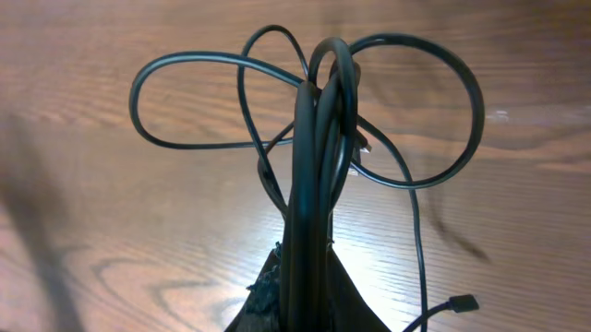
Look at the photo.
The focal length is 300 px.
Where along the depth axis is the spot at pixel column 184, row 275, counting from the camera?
Estimated at 0.389 meters.
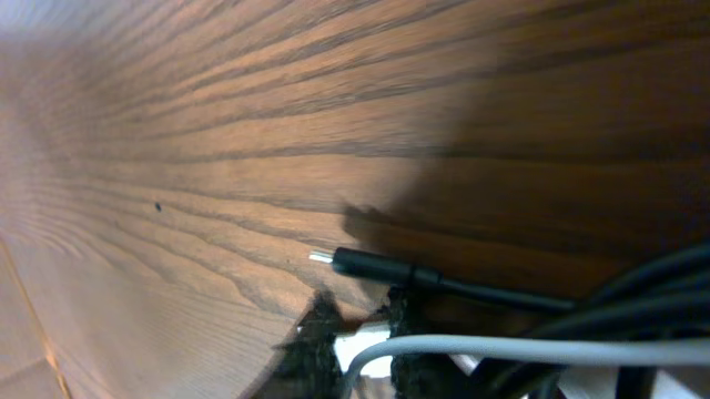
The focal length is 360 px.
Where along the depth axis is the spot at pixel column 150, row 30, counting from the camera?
Estimated at 0.136 meters.
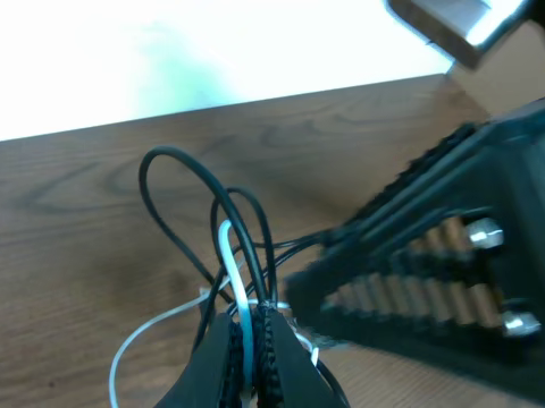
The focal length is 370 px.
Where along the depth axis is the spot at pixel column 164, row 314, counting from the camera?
Estimated at 0.376 meters.
